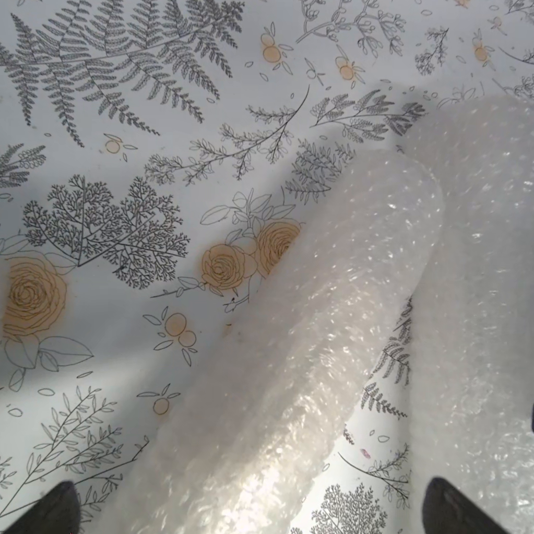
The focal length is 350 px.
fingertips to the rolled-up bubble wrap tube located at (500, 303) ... 18.0 cm
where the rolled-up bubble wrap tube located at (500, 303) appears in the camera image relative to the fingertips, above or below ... above
